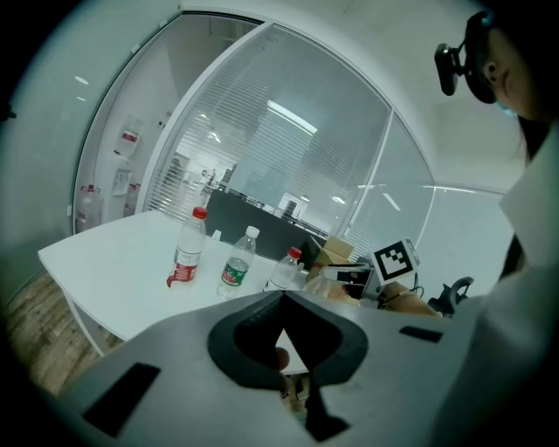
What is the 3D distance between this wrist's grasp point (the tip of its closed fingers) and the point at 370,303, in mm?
207

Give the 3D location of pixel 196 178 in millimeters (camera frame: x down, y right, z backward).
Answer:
(-250, -461, -619)

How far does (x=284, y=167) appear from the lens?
0.73m

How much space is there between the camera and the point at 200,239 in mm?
279

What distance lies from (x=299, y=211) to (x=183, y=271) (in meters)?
0.68

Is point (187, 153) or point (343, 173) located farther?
point (343, 173)

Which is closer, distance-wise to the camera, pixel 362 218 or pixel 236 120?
pixel 236 120

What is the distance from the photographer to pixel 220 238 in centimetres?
67.4

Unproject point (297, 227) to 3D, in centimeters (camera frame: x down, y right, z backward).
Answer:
(1.6, 9.3, -76.9)

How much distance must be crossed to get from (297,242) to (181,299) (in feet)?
2.12

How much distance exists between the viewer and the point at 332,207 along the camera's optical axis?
86.1 cm

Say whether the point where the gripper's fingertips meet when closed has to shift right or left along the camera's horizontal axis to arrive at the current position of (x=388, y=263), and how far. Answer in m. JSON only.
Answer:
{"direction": "right", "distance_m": 0.168}

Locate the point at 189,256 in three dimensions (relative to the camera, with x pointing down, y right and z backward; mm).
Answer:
(74, -215, -266)

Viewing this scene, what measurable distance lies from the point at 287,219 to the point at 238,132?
587mm

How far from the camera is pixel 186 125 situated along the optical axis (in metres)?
0.53

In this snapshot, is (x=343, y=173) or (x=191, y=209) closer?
(x=191, y=209)

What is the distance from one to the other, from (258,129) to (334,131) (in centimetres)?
49.1

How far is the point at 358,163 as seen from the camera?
824 mm

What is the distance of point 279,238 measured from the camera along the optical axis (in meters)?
0.76

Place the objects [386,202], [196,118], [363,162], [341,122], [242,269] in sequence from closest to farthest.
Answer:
[242,269], [196,118], [341,122], [363,162], [386,202]

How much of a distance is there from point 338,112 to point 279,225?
0.88 meters

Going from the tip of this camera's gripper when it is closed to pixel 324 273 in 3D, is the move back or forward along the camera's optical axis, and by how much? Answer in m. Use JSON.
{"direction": "forward", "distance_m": 0.172}

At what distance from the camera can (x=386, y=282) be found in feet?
0.56

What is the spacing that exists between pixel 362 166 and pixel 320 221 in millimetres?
533

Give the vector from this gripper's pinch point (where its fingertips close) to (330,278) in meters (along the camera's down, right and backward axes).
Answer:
(0.065, 0.099, -0.156)

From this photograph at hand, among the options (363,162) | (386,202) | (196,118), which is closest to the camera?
(196,118)

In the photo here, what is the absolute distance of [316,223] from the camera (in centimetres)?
86.3
